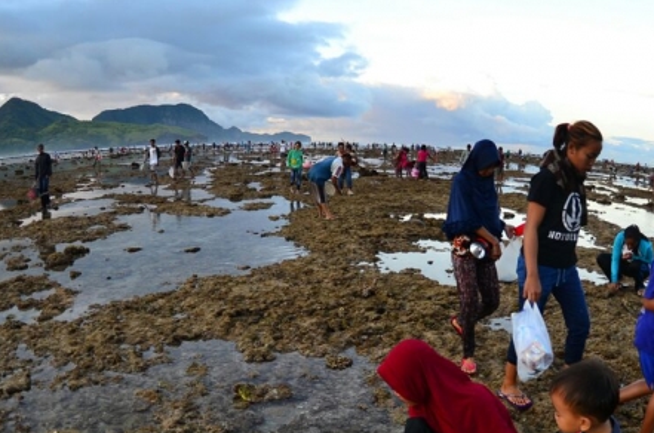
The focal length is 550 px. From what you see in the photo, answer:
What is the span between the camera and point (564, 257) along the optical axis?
15.0ft

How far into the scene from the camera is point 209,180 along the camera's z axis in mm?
31023

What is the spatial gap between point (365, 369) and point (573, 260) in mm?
2770

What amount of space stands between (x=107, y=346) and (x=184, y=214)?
37.8 feet

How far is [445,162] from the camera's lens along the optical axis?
191 ft

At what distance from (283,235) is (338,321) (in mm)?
6753

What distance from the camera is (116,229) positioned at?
51.1 ft

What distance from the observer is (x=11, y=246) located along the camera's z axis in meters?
13.8

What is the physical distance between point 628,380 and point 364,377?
2983mm

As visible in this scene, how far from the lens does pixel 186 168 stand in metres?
38.5

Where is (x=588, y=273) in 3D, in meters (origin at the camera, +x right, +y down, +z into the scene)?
(5.37, 1.20, 11.20)

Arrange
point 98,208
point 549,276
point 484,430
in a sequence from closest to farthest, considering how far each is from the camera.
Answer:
point 484,430, point 549,276, point 98,208

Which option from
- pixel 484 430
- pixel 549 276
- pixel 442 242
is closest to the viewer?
pixel 484 430

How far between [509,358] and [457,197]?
5.25ft

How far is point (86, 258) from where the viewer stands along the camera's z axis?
40.0 ft

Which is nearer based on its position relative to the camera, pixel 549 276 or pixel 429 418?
pixel 429 418

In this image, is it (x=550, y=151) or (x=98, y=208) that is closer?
(x=550, y=151)

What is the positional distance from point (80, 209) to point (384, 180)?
14678 millimetres

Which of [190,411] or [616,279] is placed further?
[616,279]

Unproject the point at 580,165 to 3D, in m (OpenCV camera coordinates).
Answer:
(2.02, -0.39, 4.42)

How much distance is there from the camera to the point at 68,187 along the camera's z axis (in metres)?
28.4

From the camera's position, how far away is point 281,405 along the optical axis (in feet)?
18.1

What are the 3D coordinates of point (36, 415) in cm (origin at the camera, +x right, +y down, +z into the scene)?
(-301, 207, 546)
